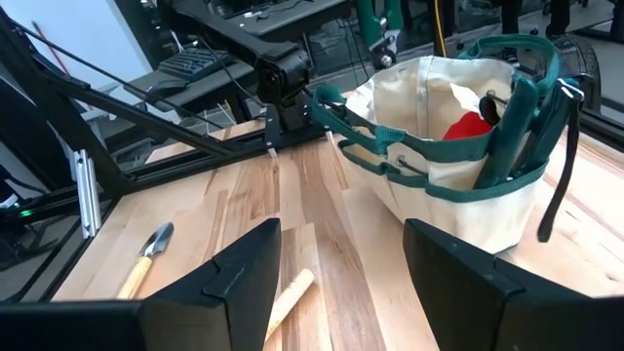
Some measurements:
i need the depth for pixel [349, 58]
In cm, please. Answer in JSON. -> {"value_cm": 348.5}
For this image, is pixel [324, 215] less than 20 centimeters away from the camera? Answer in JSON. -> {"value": false}
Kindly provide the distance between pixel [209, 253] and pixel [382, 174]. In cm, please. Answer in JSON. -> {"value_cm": 25.3}
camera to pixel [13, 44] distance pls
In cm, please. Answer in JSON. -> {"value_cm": 44.9}
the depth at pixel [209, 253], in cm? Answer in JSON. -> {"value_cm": 40.4}
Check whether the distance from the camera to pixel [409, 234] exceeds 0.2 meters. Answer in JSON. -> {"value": false}
